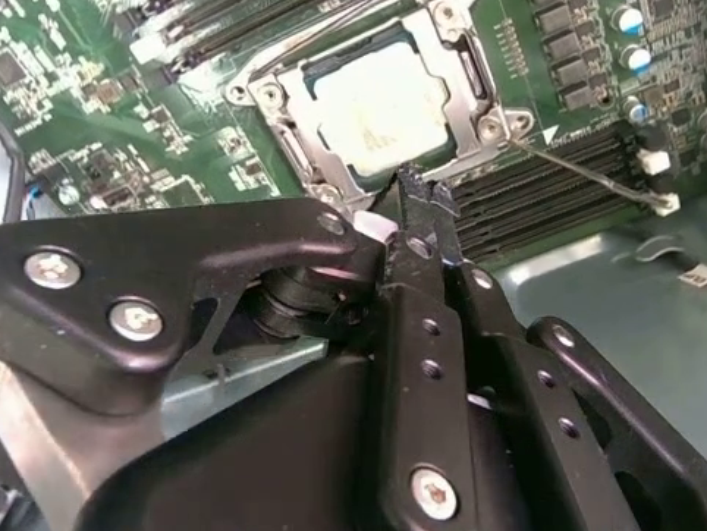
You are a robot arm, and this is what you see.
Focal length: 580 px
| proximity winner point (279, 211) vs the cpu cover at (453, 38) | point (279, 211) |
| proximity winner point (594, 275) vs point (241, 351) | point (241, 351) |
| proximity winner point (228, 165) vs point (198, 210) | point (198, 210) |
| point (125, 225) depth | 8.5 centimeters |
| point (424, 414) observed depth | 7.3 centimeters |
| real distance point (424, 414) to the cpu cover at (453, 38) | 16.5 centimeters |
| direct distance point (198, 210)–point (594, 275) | 19.0 centimeters |
